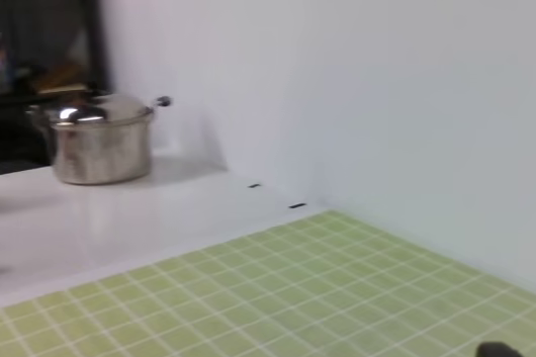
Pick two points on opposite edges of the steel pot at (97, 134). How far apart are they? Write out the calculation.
Physical size: about 18.1 cm
Opposite edges: (100, 96), (103, 183)
Size in pixels = sqrt((103 - 100)^2 + (183 - 96)^2) = 87 px
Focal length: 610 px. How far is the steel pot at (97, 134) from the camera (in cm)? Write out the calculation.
Depth = focal length * physical size / size in pixels = 610 * 18.1 / 87 = 126.9 cm
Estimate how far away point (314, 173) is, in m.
1.094
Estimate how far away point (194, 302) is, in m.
0.759
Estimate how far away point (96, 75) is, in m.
1.777
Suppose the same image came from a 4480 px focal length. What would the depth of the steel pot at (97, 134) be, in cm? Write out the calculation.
Depth = focal length * physical size / size in pixels = 4480 * 18.1 / 87 = 932.0 cm
